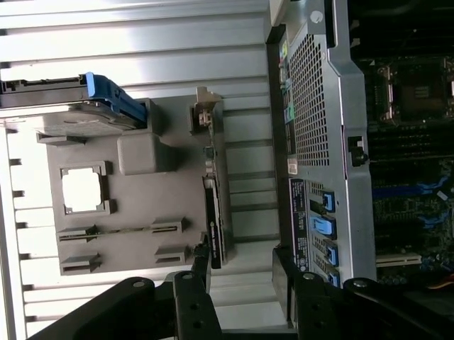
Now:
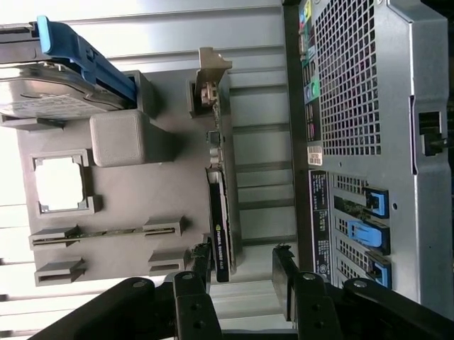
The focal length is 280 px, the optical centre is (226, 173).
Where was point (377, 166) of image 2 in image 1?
[327, 174]
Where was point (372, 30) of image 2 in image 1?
[321, 76]
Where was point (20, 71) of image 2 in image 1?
[69, 107]
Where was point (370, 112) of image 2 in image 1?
[323, 134]
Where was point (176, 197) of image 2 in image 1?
[178, 201]
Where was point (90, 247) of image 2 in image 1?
[106, 243]
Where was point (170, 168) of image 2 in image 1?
[173, 176]
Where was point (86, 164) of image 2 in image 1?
[103, 174]
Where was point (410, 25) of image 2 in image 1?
[339, 78]
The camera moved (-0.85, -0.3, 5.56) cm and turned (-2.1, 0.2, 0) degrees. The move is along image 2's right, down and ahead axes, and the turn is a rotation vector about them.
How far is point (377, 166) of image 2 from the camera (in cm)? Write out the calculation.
Same point in image 1: (327, 174)
Lens distortion: small
Without the rotation = (327, 174) rotated by (2.1, -0.2, 0) degrees = (326, 164)
Parallax in x = 326 − 377 = -51 px
Pixels from centre = 326 − 226 = 100 px
Depth = (focal length × move right − pixels from centre × move ahead) ÷ parallax = (280 × (-0.85) − 100 × 5.56) ÷ (-51) = (-238 − 556) ÷ (-51) = -794 ÷ (-51) = 15.6 cm
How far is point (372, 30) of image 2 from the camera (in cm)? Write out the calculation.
Same point in image 1: (321, 76)
Lens distortion: small
Without the rotation = (321, 76) rotated by (2.1, -0.2, 0) degrees = (321, 64)
Parallax in x = 321 − 372 = -51 px
Pixels from centre = 321 − 226 = 95 px
Depth = (focal length × move right − pixels from centre × move ahead) ÷ parallax = (280 × (-0.85) − 95 × 5.56) ÷ (-51) = (-238 − 528.2) ÷ (-51) = -766.2 ÷ (-51) = 15.0 cm
